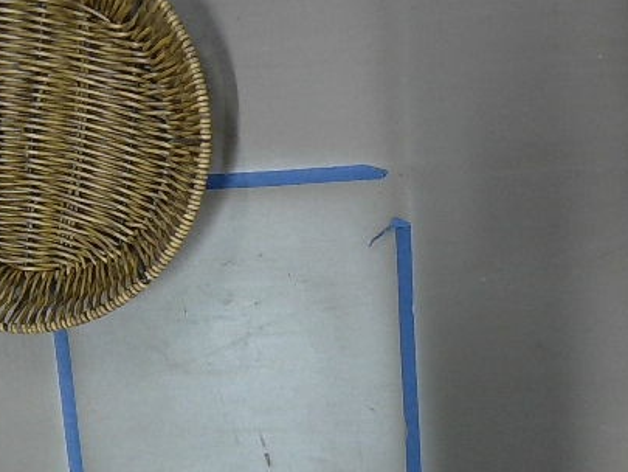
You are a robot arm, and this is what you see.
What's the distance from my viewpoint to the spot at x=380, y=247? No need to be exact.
47 centimeters
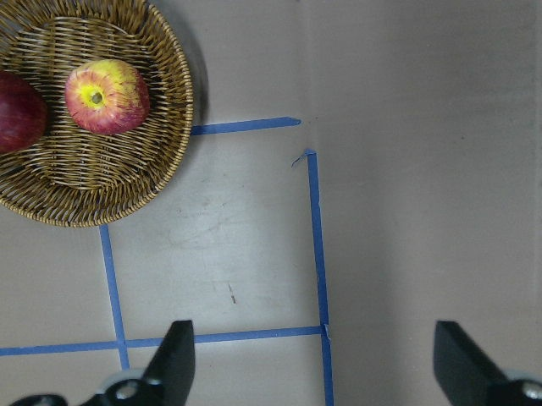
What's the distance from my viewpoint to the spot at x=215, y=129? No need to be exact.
42 centimeters
